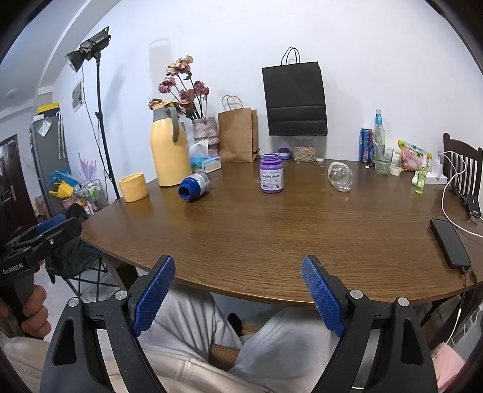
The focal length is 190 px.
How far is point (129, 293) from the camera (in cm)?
6.7
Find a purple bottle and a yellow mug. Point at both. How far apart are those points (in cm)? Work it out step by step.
Purple bottle: at (270, 163), depth ~ 45.0 cm
Yellow mug: at (133, 186), depth ~ 53.6 cm
Gap in the image plane ~ 42.8 cm
Depth gap = 53.6 - 45.0 = 8.6 cm
Straight-line distance = sqrt(gap in the image plane**2 + depth gap**2) = sqrt(42.8**2 + 8.6**2) = 43.7 cm
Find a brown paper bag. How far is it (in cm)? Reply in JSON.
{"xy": [237, 125], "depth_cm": 82.7}
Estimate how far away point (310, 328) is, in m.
0.249
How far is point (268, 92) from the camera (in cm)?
67.2
